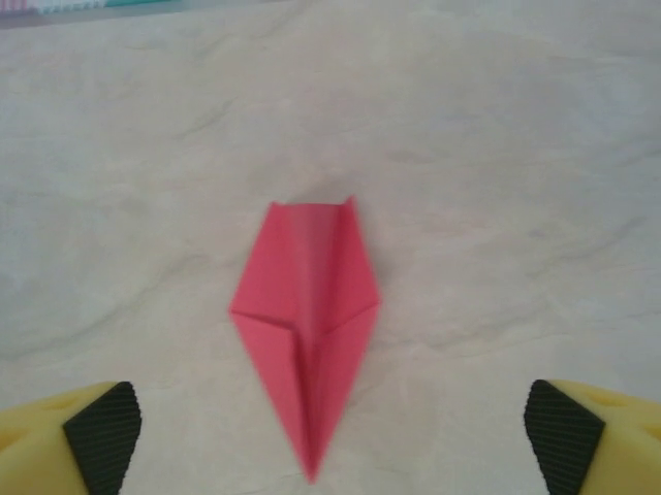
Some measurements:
The paper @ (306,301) lies at roughly 29 cm from the camera.
The side of the gripper that the paper is on is the left.
